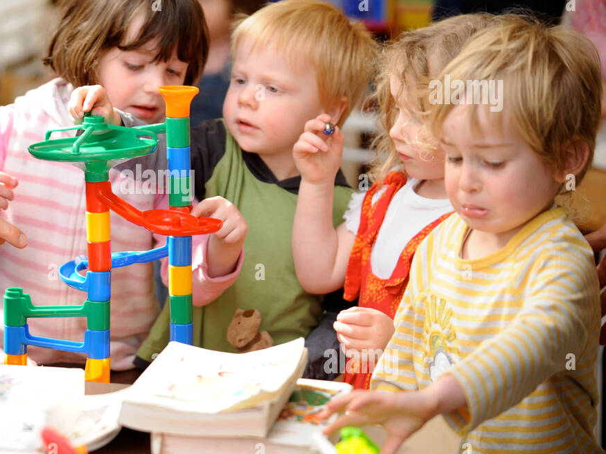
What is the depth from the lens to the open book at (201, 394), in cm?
273.8
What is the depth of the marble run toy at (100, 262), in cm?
292.5
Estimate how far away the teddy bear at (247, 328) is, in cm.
329.4
